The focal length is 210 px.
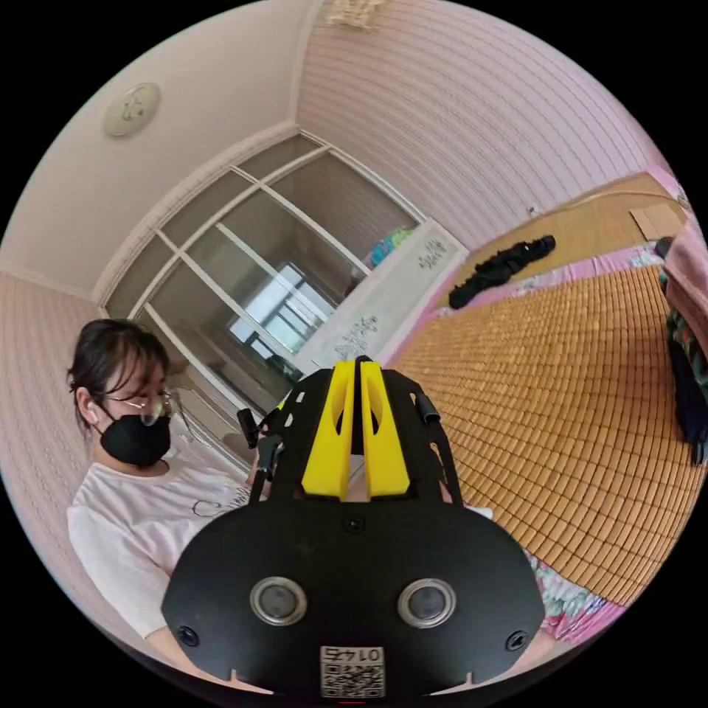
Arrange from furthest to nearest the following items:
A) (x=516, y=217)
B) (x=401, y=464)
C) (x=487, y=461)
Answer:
(x=516, y=217) > (x=487, y=461) > (x=401, y=464)

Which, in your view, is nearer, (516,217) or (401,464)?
(401,464)

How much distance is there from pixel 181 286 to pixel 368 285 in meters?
1.673

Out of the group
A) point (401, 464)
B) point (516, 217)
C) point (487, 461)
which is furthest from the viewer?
point (516, 217)

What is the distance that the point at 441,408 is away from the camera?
75.9 cm

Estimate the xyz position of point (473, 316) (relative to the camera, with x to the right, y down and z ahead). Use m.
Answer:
(0.650, -0.247, 1.020)

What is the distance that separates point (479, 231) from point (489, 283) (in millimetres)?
1030

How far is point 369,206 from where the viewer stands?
1.857 metres

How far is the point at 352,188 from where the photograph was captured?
179.2 centimetres

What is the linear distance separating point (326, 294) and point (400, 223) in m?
1.218

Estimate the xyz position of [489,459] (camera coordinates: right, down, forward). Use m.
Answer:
(0.360, 0.264, 0.450)

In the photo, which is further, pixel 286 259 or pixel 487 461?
pixel 286 259

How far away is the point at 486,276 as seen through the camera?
105.3cm

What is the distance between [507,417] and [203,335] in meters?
2.011

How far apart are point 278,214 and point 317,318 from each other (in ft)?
3.509

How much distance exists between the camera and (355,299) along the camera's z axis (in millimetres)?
1629

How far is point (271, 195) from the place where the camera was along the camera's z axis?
1470 millimetres

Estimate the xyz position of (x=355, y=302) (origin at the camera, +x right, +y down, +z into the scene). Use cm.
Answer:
(0.6, -46.7, 162.8)

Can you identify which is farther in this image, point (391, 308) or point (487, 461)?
point (391, 308)

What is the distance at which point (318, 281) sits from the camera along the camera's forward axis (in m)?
1.650

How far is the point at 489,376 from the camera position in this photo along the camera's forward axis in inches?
25.88

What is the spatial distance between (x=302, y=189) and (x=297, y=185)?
3.40 inches

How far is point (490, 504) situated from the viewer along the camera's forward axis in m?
0.357
